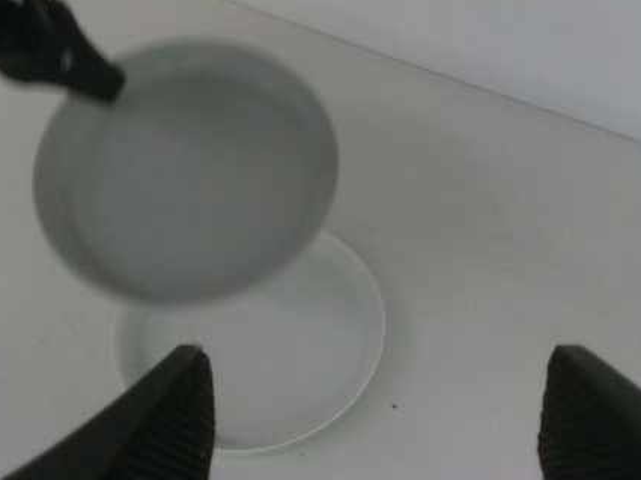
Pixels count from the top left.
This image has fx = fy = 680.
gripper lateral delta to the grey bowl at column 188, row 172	110 millimetres left
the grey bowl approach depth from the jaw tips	323 millimetres
